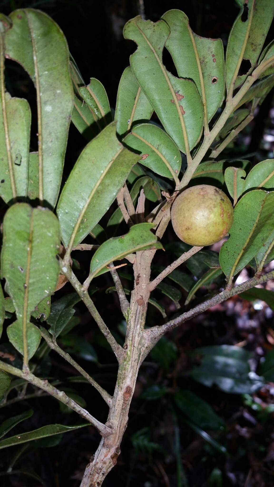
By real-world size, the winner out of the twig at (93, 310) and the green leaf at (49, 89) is the green leaf.
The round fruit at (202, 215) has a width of 3.2 cm.
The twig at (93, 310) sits 25.4 cm from the camera.
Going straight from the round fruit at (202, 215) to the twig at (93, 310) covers 7.3 cm.
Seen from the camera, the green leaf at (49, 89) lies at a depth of 23.6 cm.
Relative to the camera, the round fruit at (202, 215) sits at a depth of 25.6 cm.
